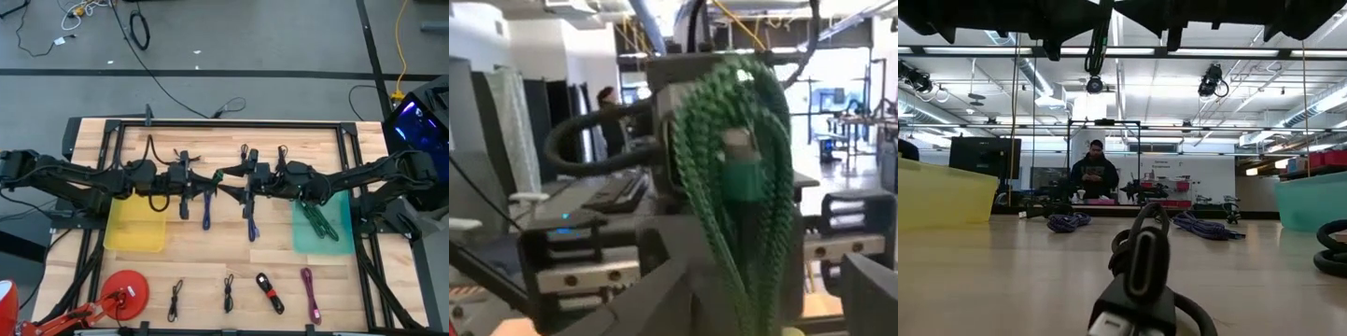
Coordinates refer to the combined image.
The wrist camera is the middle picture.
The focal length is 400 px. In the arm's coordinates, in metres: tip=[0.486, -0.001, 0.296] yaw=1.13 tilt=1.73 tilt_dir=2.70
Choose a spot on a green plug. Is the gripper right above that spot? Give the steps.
Green plug: pixel (741, 173)
Going straight down, the gripper lands at: (770, 269)
Error right in the image ≈ -0.007 m
Error up in the image ≈ -0.006 m (as if seen from straight overhead; perspective puts the point's pixel above the landing spot)
Image right, in the arm's axes = (cos(yaw), sin(yaw)) = (cos(1.13), sin(1.13)) = (0.427, 0.904)
Image up, in the arm's axes = (-sin(yaw), cos(yaw)) = (-0.904, 0.427)
Move = error right × image right + error up × image up = -0.007 × (0.427, 0.904) + (-0.006) × (-0.904, 0.427) = (0.002, -0.009) m
Goal = tip + move = (0.486, -0.001) + (0.002, -0.009) = (0.488, -0.010) m
Distance to move = √(0.002² + (-0.009)²) = 0.009 m
Lined up (within 0.02 m)? 0.009 < 0.02, so yes
